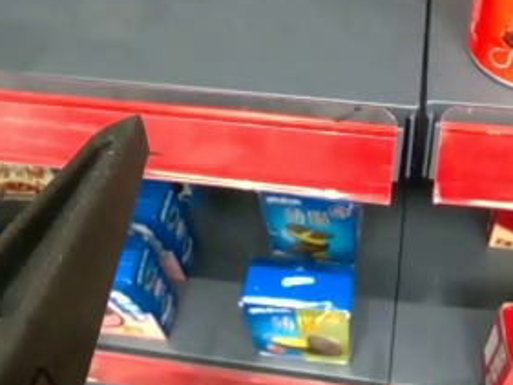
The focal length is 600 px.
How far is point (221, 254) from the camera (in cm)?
63.0
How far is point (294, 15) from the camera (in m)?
0.311
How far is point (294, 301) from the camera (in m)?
0.493
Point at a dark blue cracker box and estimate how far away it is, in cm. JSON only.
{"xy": [296, 292], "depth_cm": 49.7}
